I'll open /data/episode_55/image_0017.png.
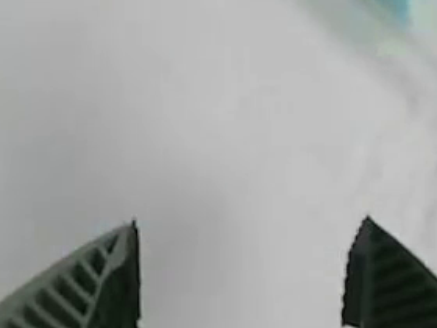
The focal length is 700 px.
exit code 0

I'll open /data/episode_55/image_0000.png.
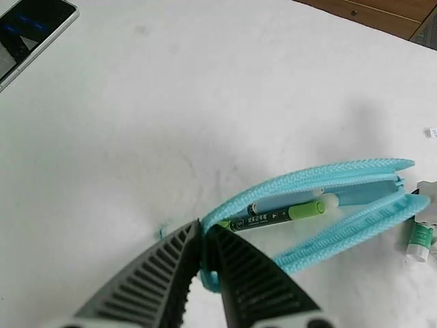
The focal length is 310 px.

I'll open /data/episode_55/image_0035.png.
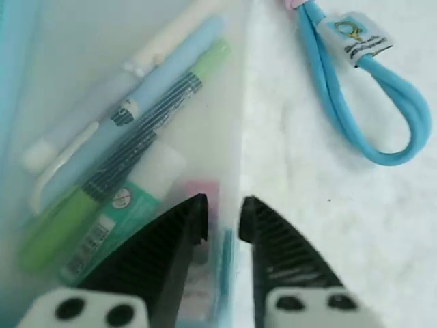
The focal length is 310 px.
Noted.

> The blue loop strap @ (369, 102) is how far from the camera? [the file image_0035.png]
17.2cm
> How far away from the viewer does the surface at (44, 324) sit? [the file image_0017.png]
10.5cm
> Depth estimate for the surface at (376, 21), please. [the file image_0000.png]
124.4cm
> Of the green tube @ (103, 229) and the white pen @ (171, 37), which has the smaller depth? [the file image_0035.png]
the green tube
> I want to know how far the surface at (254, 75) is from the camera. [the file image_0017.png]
29.7cm
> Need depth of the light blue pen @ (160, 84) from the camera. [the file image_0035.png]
16.3cm
